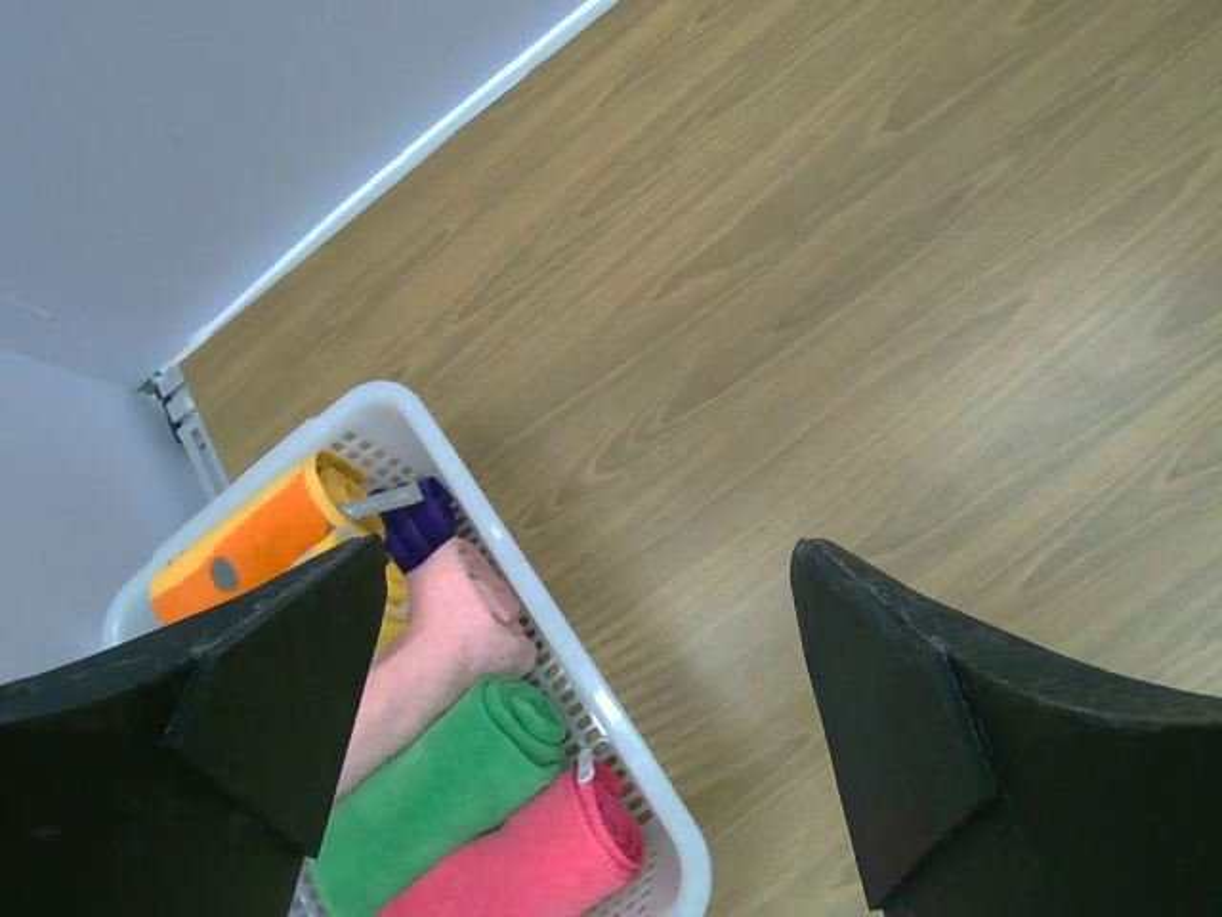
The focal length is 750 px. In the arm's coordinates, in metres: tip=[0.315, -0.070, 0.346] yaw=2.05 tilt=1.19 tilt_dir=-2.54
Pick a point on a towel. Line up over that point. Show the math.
Towel: at (493, 749)
Where the gripper would land: (773, 640)
Offset right in the picture ~ -0.152 m
Offset up in the picture ~ -0.060 m
Picture right, in the arm's axes = (cos(yaw), sin(yaw)) = (cos(2.05), sin(2.05)) = (-0.461, 0.887)
Picture up, in the arm's axes = (-sin(yaw), cos(yaw)) = (-0.887, -0.461)
Move = offset right * picture right + offset up * picture up = -0.152 * (-0.461, 0.887) + (-0.060) * (-0.887, -0.461) = (0.123, -0.107) m
New position = tip + move = (0.315, -0.070) + (0.123, -0.107) = (0.438, -0.177) m
Distance to move = sqrt(0.123**2 + (-0.107)**2) = 0.163 m
Lined up before moving (within 0.02 m)? 0.163 >= 0.02, so no
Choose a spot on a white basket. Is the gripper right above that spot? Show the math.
White basket: at (379, 425)
Where the gripper would land: (773, 640)
Offset right in the picture ~ -0.222 m
Offset up in the picture ~ 0.131 m
Picture right, in the arm's axes = (cos(yaw), sin(yaw)) = (cos(2.05), sin(2.05)) = (-0.461, 0.887)
Picture up, in the arm's axes = (-sin(yaw), cos(yaw)) = (-0.887, -0.461)
Move = offset right * picture right + offset up * picture up = -0.222 * (-0.461, 0.887) + 0.131 * (-0.887, -0.461) = (-0.014, -0.257) m
New position = tip + move = (0.315, -0.070) + (-0.014, -0.257) = (0.301, -0.327) m
Distance to move = sqrt((-0.014)**2 + (-0.257)**2) = 0.257 m
Lined up (within 0.02 m)? 0.257 >= 0.02, so no
